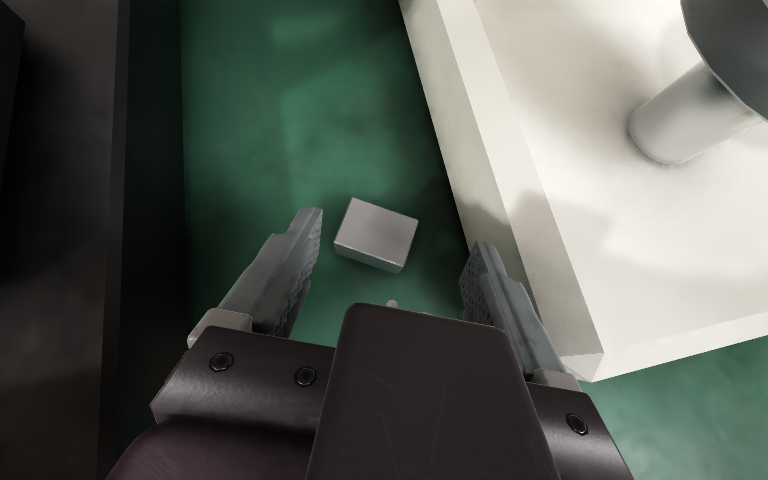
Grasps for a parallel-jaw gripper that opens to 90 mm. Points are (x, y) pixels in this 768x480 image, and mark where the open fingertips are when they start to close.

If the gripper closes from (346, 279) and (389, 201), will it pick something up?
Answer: Yes

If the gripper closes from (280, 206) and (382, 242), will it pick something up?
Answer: No

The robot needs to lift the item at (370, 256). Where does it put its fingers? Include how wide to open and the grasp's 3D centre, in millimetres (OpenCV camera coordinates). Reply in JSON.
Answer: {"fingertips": [[361, 277], [386, 206]], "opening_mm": 59, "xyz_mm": [-7, 0, 226]}

